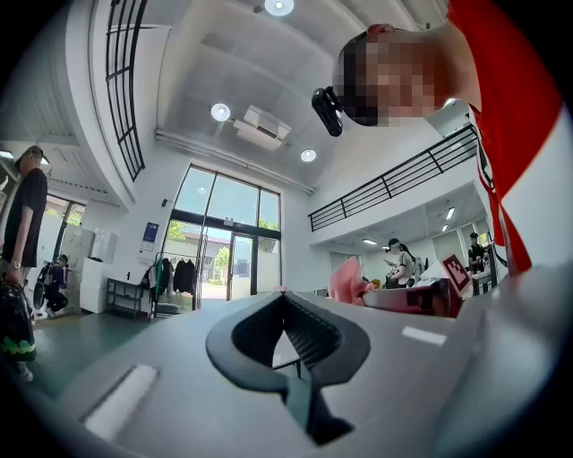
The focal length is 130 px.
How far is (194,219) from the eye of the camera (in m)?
3.436

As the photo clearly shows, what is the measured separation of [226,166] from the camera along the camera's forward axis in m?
4.291

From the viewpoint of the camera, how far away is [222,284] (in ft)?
11.170

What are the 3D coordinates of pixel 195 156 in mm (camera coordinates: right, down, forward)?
(-2906, -2302, 3738)

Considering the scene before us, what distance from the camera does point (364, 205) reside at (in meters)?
3.956

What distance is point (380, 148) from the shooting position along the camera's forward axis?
11.890 ft

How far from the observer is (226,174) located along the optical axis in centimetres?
450.7

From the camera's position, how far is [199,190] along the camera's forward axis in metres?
3.829

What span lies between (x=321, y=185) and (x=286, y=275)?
13.078ft

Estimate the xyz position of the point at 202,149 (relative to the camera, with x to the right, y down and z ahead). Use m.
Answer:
(-2.561, -2.437, 3.596)

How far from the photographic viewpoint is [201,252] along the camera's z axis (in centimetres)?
333.4

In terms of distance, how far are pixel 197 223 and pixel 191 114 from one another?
3.793 metres

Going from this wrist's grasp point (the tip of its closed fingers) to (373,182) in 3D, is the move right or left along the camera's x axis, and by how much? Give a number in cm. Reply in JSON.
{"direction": "right", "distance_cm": 286.6}

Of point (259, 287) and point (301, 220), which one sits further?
point (301, 220)

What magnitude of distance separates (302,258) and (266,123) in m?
4.646

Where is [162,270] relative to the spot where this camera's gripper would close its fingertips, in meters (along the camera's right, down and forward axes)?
(-2.622, 0.909, 2.164)

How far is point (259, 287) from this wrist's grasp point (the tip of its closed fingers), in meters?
4.322

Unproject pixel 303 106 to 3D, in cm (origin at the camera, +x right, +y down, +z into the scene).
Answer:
(69.2, -404.0, 366.4)

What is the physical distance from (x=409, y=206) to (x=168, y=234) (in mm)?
6315

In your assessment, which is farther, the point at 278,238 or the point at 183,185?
the point at 278,238

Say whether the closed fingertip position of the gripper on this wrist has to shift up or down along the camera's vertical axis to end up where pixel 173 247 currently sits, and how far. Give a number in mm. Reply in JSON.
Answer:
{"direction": "down", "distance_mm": 493}

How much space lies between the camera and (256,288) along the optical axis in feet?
12.616

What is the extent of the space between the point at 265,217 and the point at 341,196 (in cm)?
293.8

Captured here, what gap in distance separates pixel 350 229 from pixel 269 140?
155.18 inches

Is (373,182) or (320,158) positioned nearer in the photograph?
(373,182)
